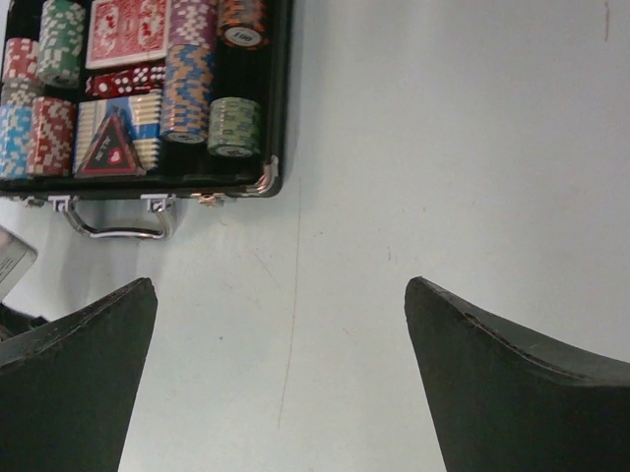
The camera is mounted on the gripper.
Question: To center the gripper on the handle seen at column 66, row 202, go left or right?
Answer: left

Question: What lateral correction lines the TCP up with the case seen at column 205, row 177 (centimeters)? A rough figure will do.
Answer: left: 5 centimeters

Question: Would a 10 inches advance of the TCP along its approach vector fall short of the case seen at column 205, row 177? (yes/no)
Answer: no

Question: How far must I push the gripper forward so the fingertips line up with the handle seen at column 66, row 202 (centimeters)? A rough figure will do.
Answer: 18 centimeters

